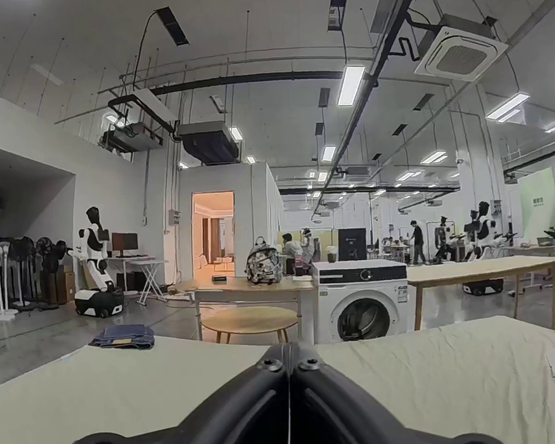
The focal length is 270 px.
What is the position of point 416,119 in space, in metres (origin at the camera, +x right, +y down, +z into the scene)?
(4.736, -3.539, 8.027)

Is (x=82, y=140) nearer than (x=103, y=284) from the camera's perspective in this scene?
No

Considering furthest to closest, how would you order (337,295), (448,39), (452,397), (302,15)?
(302,15), (448,39), (337,295), (452,397)

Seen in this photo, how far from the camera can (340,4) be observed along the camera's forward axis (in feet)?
12.784

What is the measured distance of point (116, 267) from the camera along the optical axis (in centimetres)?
500.1

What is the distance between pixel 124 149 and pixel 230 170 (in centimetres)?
279.6

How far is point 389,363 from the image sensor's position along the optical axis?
2.663 feet

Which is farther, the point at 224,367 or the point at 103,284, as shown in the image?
the point at 103,284

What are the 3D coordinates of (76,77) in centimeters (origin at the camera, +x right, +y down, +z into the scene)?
(-526.2, -376.4, 508.4)

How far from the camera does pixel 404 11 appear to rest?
2338mm

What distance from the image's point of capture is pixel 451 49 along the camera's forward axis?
244.7cm

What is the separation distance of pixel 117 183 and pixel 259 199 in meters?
3.489

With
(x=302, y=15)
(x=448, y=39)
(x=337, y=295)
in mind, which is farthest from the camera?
(x=302, y=15)

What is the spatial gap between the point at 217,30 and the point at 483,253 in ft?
21.487

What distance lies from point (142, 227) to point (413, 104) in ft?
28.161

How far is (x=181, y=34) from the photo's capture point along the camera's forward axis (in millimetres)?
4562

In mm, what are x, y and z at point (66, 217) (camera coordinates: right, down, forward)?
(-3953, -100, 4066)

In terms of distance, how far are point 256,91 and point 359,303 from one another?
6.998 m

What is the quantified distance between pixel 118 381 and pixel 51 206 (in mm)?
5329

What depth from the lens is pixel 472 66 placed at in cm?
264.6

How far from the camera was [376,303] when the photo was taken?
1598 mm

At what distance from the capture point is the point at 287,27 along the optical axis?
15.005 ft

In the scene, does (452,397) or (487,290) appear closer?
(452,397)
